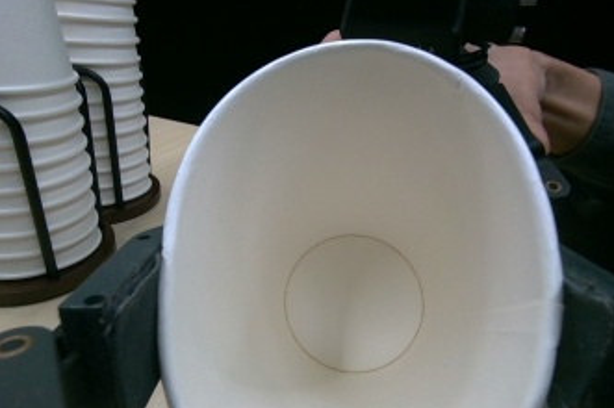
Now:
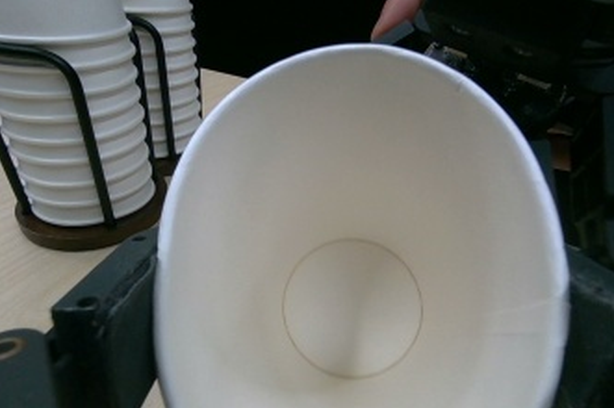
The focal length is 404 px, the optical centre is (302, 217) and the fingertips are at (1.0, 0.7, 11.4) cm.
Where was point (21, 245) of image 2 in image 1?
out of view
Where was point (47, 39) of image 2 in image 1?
out of view
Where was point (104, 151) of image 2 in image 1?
[48, 200]
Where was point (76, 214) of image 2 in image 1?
[15, 266]
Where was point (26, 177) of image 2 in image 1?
out of view
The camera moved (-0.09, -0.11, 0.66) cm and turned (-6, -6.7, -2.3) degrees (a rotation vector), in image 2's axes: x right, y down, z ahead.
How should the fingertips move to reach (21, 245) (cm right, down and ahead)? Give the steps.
Same point in image 1: out of view, so can't triangulate
Depth ≈ 27.7 cm
Right of the camera ≈ -19.5 cm
Down from the camera ≈ 2.0 cm
From the fingertips = (right, down, depth) - fingertips = (-19.5, 2.0, 27.7) - (1.0, 0.7, 11.4) = (-20.5, 1.3, 16.3) cm
Between the fingers? no
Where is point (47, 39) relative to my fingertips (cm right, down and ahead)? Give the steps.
Same point in image 1: out of view, so can't triangulate
Depth ≈ 21.1 cm
Right of the camera ≈ -13.5 cm
Down from the camera ≈ -9.4 cm
From the fingertips = (right, down, depth) - fingertips = (-13.5, -9.4, 21.1) - (1.0, 0.7, 11.4) = (-14.5, -10.1, 9.7) cm
Between the fingers? no
